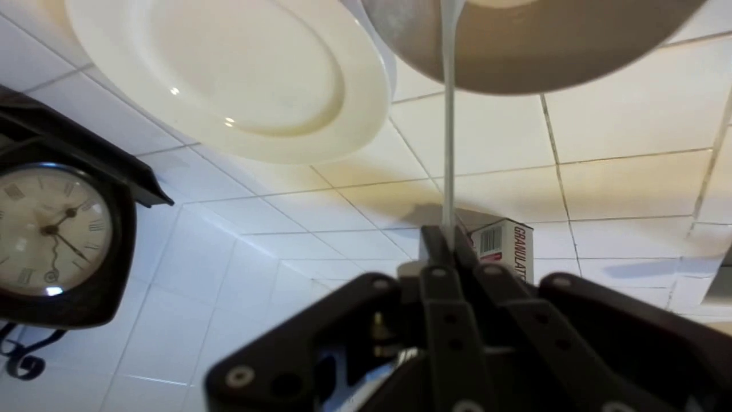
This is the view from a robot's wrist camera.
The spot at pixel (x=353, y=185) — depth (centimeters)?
Roughly 45 centimeters.
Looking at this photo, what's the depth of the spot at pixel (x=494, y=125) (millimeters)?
Looks like 321 millimeters.
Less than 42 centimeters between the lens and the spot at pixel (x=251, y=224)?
no
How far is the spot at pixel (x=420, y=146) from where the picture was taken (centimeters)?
Maybe 36 centimeters.
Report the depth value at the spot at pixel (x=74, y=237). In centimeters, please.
It's roughly 43 centimeters from the lens.
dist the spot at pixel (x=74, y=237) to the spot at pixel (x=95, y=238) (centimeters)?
It's about 2 centimeters.
